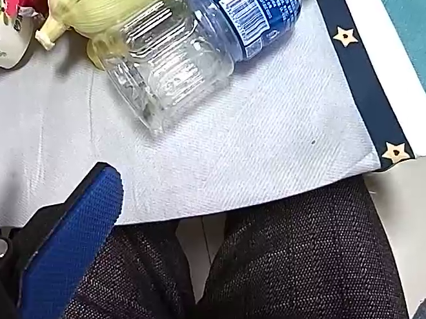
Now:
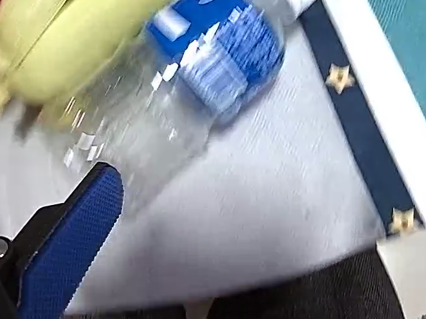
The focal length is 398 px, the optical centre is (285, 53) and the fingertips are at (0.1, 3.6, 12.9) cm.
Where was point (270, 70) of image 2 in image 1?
[289, 18]
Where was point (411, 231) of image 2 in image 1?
[402, 159]
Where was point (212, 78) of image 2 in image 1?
[243, 16]
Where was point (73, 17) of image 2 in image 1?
out of view
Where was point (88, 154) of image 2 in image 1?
[125, 88]
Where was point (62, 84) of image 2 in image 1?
[115, 17]
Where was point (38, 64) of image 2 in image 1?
[95, 0]
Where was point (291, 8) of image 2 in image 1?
out of view
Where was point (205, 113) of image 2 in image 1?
[235, 45]
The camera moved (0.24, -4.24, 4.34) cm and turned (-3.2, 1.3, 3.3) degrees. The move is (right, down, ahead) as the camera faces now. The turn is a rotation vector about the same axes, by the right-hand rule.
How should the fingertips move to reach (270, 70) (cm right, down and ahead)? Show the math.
Match in image 1: (289, 18)
Lens distortion: small
Without the rotation = (289, 18) rotated by (3.2, -1.3, -3.3) degrees = (277, -4)
Parallax in y = -4 − 70 = -74 px
Pixels from centre = -4 − 53 = -57 px
Depth = (focal length × move down − pixels from centre × move ahead) / parallax = (398 × (-4.24) − (-57) × 4.34) / (-74) = (-1687.52 − (-247.38)) / (-74) = -1440.14 / (-74) = 19.5 cm
Right of the camera = (x − centre x) × depth / focal length = (270 − 285) × 19.5 / 398 = -0.7 cm
Down from the camera = (y − centre y) × depth / focal length = (70 − 53) × 19.5 / 398 = 0.8 cm
From the fingertips = (right, down, depth) − fingertips = (-0.7, 0.8, 19.5) − (0.1, 3.6, 12.9) = (-0.8, -2.8, 6.6) cm
Would closing now pinch that exact spot? no
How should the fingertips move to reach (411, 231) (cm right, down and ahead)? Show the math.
Match in image 1: (402, 159)
Lens distortion: too large to triangulate
Depth by eye ≈ 17.4 cm
Right of the camera ≈ 6.2 cm
Down from the camera ≈ 8.7 cm
From the fingertips = (right, down, depth) − fingertips = (6.2, 8.7, 17.4) − (0.1, 3.6, 12.9) = (6.1, 5.1, 4.5) cm
Would closing now pinch that exact spot? no
